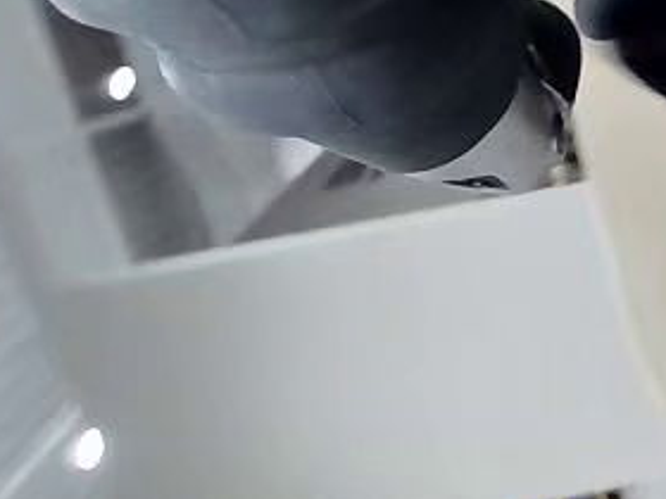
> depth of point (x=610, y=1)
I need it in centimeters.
13 centimeters
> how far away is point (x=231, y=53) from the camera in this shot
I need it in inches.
3 inches
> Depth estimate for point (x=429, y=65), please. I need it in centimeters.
7 centimeters
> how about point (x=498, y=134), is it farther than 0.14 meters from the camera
no
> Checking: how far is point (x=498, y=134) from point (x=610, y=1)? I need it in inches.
2 inches
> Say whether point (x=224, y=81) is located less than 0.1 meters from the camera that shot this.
yes
